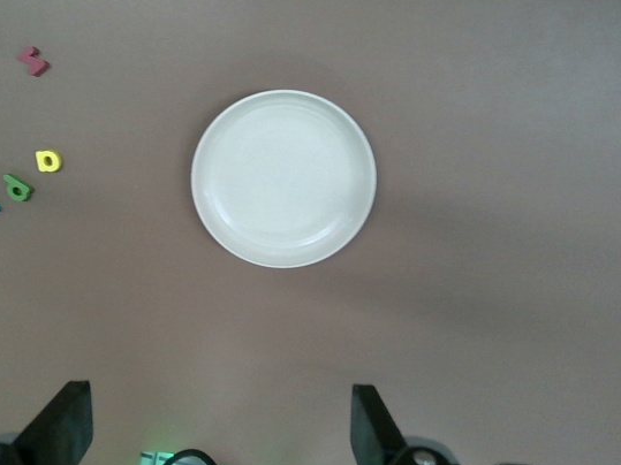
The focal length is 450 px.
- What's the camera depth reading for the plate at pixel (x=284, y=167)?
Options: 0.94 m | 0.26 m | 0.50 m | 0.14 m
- 0.50 m
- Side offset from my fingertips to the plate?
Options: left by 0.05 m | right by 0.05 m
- right by 0.05 m
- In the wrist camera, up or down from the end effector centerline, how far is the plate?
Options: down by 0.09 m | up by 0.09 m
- up by 0.09 m
